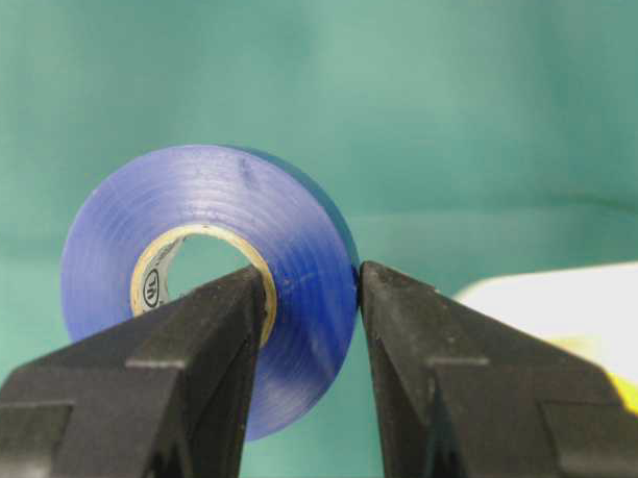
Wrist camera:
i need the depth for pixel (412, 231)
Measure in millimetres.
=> 271mm
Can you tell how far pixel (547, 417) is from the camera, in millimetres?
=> 73mm
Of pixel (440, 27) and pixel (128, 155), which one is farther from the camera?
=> Pixel (440, 27)
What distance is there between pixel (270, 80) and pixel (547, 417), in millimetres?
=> 219mm
